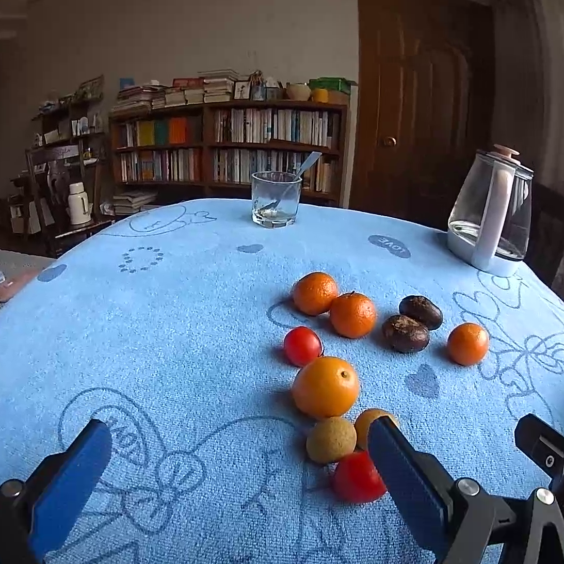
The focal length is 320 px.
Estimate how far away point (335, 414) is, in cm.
16.7
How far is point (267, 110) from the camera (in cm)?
148.8
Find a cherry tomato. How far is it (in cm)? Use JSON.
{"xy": [357, 481], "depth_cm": 13.1}
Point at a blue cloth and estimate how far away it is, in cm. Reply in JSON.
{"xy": [211, 542], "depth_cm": 12.2}
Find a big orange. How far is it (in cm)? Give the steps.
Pixel: (325, 386)
Edges: (302, 411), (349, 364)
Apparent span = √((349 − 302)² + (411 − 364)²) = 66 px
Physical span ≈ 3.7 cm
Distance from the camera = focal length × physical span / apparent span = 320 × 3.7 / 66 = 17.9 cm
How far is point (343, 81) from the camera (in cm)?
123.2
